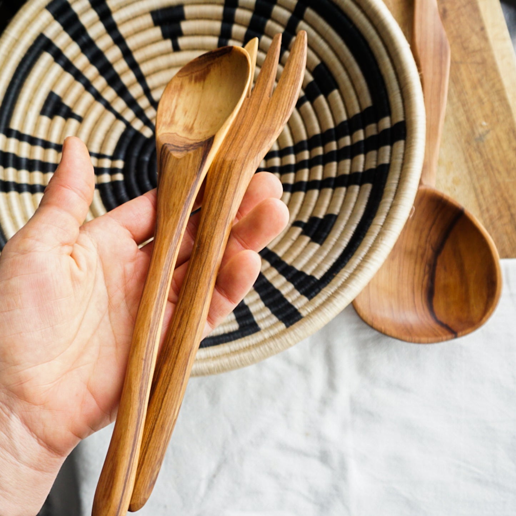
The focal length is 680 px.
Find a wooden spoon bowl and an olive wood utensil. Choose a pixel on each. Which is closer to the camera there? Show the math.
Wooden spoon bowl: at (434, 276), depth ≈ 50.4 cm
Olive wood utensil: at (213, 244), depth ≈ 37.9 cm
Compare the depths: 37.9 < 50.4
Closer to the camera: olive wood utensil
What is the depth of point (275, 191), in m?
0.422
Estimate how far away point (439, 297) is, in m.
0.497
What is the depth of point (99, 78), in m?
0.524
